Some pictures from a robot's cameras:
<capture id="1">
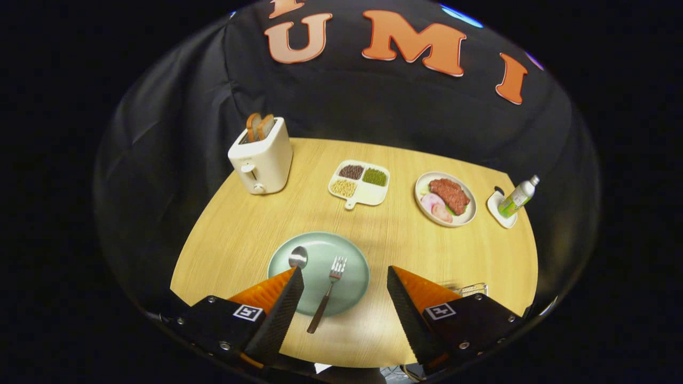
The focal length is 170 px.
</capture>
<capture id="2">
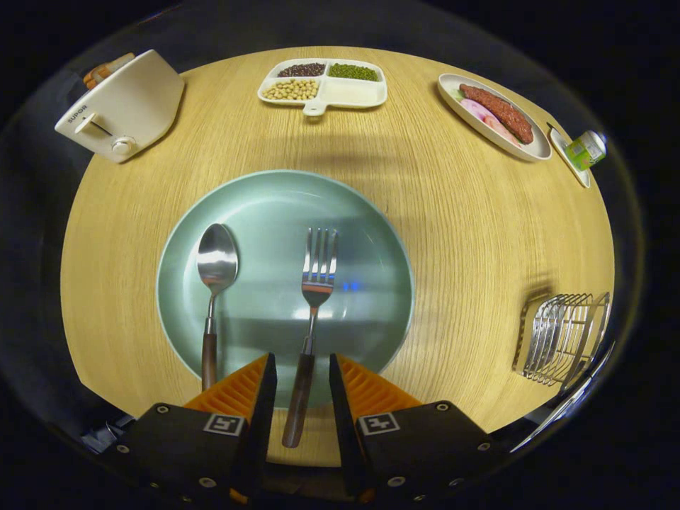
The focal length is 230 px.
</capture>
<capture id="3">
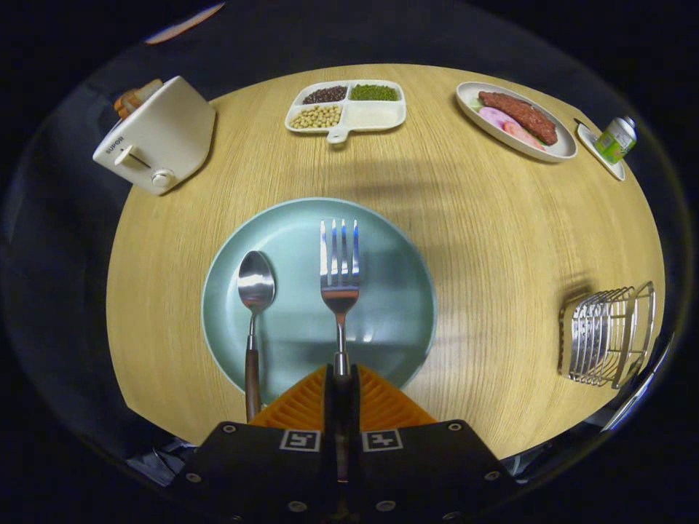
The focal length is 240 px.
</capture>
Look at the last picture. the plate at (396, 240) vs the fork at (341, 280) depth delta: 1.3 inches
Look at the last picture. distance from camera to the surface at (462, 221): 8.2 inches
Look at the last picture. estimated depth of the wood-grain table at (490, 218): 8.1 inches
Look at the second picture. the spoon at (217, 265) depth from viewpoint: 6.6 inches
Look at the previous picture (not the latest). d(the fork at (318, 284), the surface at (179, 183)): 7.6 inches
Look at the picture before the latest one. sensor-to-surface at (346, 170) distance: 8.0 inches
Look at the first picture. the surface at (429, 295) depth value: 3.4 inches
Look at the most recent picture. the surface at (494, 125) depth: 8.1 inches
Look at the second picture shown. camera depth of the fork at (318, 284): 6.8 inches
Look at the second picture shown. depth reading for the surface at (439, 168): 8.2 inches
